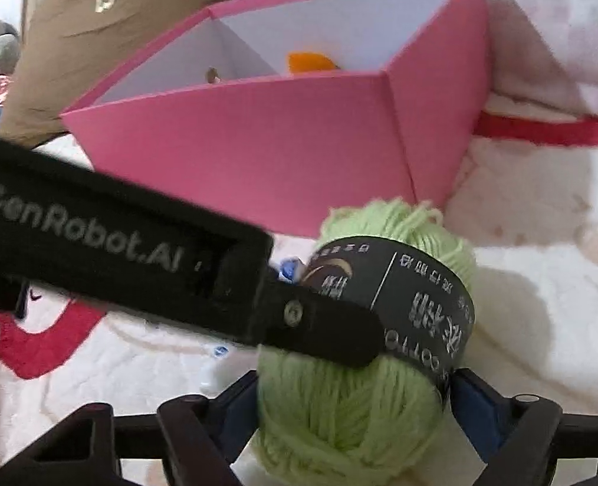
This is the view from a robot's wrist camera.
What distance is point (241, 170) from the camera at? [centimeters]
25.1 centimeters
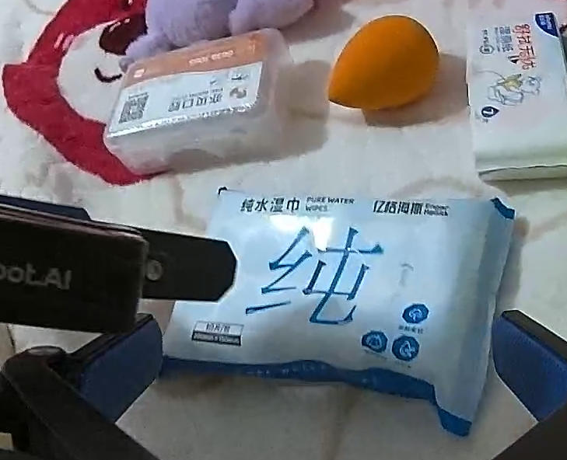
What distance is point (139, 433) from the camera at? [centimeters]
20.7 centimeters
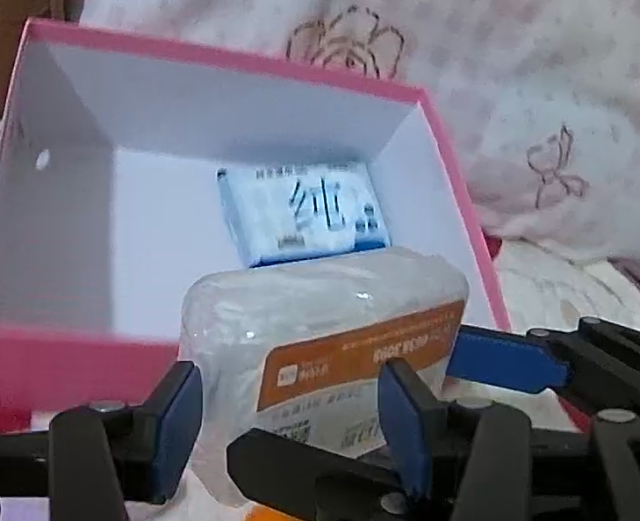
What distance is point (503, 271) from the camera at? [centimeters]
54.7 centimeters
